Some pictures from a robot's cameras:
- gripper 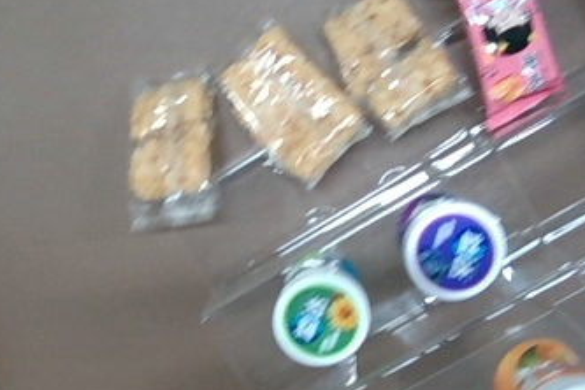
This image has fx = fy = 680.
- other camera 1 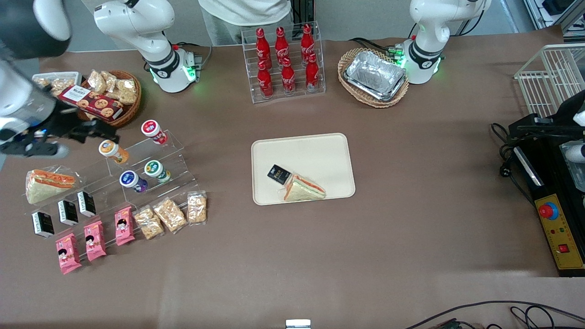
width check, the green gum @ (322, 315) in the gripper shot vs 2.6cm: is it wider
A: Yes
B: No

A

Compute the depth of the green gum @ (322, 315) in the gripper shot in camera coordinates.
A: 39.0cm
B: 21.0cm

A

